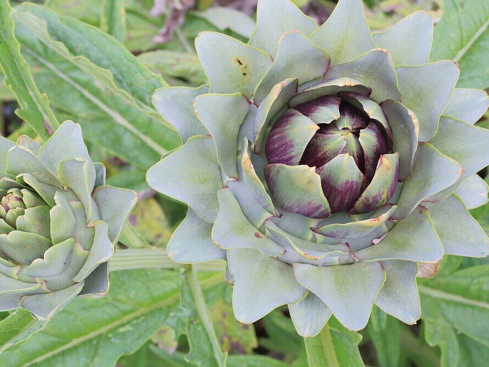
Do you know how wide the green leaf located at (92, 87) is (centimeters)? Just the number.
Answer:
4
Compare the depth of the green leaf located at (92, 87) and the artichoke located at (324, 165). Which is farther?
Answer:
green leaf
